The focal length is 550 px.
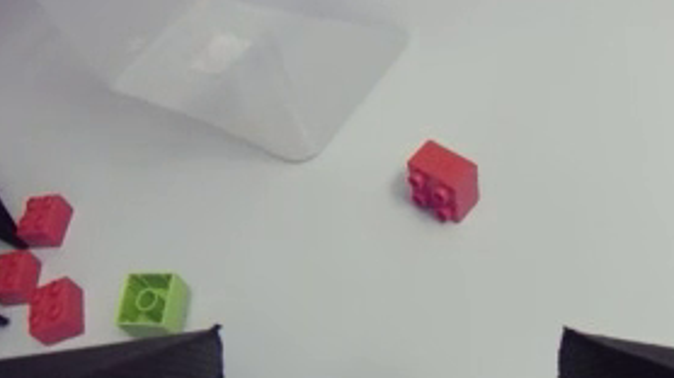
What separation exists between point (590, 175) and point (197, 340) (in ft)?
0.833

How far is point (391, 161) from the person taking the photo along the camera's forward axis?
323 millimetres

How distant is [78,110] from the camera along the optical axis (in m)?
0.441

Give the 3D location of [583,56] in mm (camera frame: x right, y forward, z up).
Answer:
(165, 341, 91)

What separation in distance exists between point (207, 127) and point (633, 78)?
293 mm

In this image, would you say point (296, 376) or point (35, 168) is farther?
point (35, 168)

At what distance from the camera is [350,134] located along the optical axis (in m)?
0.345

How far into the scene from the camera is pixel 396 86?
1.187 ft

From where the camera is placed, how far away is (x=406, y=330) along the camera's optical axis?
25.9cm

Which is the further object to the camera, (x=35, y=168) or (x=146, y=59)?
(x=35, y=168)

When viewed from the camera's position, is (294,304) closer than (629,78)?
Yes

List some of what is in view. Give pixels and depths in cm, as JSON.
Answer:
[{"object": "lone red brick", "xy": [444, 180], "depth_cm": 26.8}]

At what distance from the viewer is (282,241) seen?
30.8 centimetres

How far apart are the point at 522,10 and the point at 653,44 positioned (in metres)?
0.102

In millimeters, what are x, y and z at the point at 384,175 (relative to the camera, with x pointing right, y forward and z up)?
(27, 318, 8)

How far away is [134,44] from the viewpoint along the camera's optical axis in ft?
1.082

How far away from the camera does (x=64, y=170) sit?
1.301 ft

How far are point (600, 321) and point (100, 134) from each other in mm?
374
